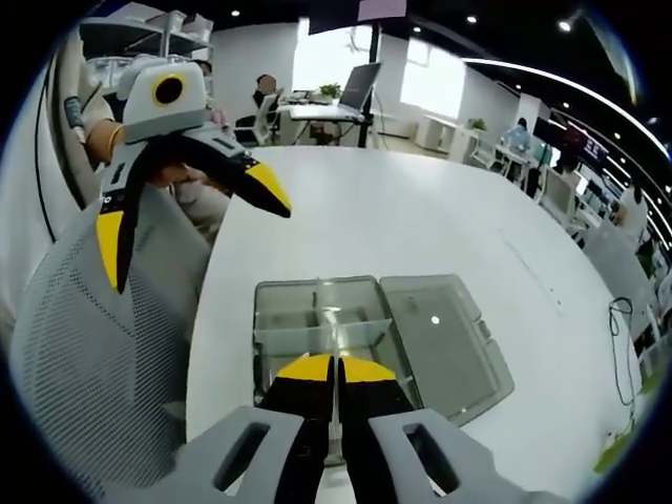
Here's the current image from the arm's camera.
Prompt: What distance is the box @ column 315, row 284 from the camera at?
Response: 20.4 centimeters

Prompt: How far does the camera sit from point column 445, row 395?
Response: 14.3 centimeters

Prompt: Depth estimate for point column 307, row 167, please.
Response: 52.8 centimeters

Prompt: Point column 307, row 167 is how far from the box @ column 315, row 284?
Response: 41.4 centimeters

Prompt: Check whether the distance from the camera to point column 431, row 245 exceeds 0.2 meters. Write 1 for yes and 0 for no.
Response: 1

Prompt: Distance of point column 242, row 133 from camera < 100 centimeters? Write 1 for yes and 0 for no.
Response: 0

